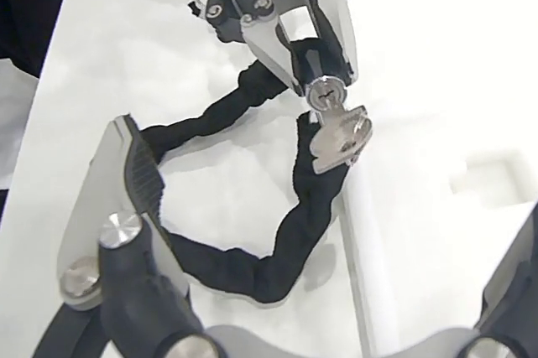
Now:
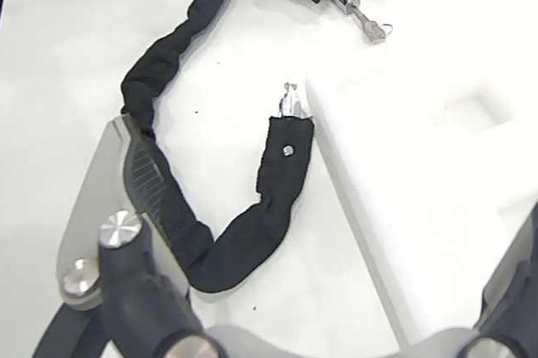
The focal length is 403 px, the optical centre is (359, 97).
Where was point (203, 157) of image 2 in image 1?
[224, 167]
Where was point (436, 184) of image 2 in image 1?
[436, 253]
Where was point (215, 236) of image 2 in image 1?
[220, 249]
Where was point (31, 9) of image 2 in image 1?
out of view
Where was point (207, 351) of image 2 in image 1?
on the gripper
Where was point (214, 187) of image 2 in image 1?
[228, 200]
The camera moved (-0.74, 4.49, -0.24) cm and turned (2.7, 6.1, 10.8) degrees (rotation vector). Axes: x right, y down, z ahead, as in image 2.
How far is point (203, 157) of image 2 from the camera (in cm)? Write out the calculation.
In image 1: (224, 167)
Lens distortion: small
Corrected for the turn = (224, 167) rotated by (-2.7, -6.1, -10.8) degrees = (191, 220)
Shift in y = 220 - 157 = 63 px
Pixels from centre = 220 - 97 = 123 px
Depth = (focal length · move down - pixels from centre · move ahead) / shift = (403 · 4.49 - 123 · (-0.24)) / 63 = (1809.47 - (-29.52)) / 63 = 1838.99 / 63 = 29.2 cm
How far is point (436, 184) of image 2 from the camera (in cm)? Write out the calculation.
In image 1: (436, 253)
Lens distortion: small
Corrected for the turn = (436, 253) rotated by (-2.7, -6.1, -10.8) degrees = (423, 259)
Shift in y = 259 - 184 = 75 px
Pixels from centre = 259 - 97 = 162 px
Depth = (focal length · move down - pixels from centre · move ahead) / shift = (403 · 4.49 - 162 · (-0.24)) / 75 = (1809.47 - (-38.88)) / 75 = 1848.35 / 75 = 24.6 cm
